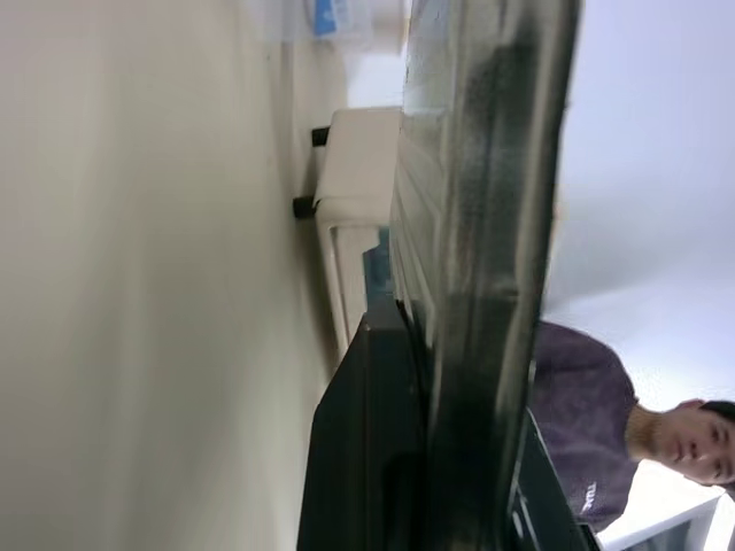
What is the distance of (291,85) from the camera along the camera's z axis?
27.6cm

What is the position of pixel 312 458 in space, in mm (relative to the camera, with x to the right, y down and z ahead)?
(-7, 24, 59)

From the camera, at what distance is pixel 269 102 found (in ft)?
0.746

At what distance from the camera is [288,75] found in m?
0.270

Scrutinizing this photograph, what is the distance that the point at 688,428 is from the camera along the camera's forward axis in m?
0.897

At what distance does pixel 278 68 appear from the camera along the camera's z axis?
0.246 m

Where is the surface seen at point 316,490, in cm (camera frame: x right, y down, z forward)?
(-0.7, 2.7, 5.7)

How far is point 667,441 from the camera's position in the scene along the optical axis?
0.905m

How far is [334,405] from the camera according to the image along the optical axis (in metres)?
0.064

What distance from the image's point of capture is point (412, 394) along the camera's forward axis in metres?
0.062

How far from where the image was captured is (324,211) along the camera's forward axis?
28.2 cm
